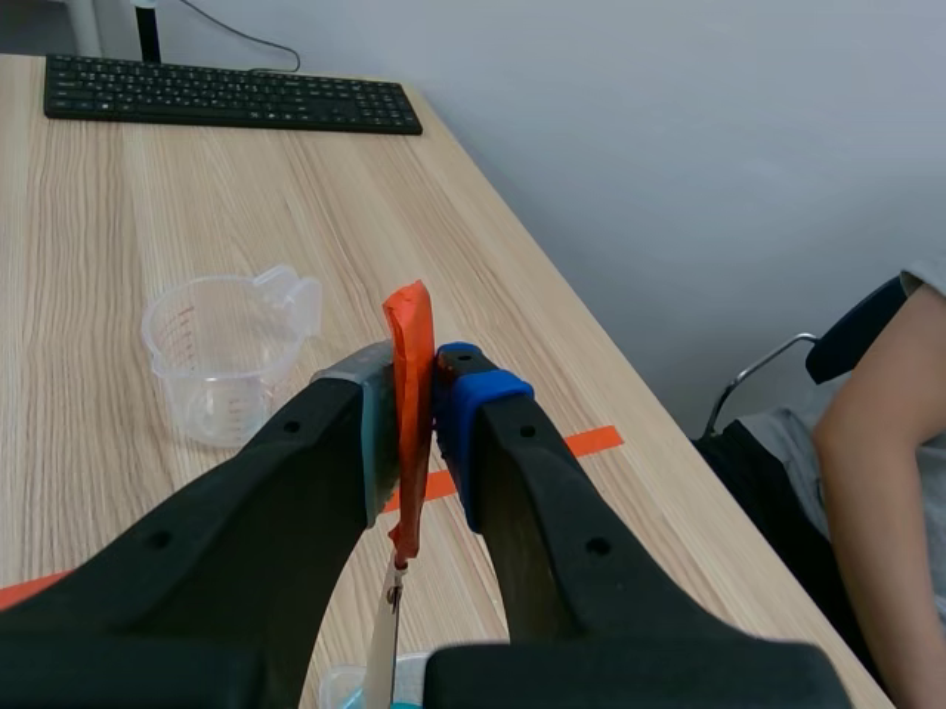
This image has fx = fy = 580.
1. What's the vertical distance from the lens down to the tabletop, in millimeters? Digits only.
363
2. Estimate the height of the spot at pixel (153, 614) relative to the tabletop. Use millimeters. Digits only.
300
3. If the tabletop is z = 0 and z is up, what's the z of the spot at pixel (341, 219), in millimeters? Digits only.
0
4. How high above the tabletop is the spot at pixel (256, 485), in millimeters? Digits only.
293
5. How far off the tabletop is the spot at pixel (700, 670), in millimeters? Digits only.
321
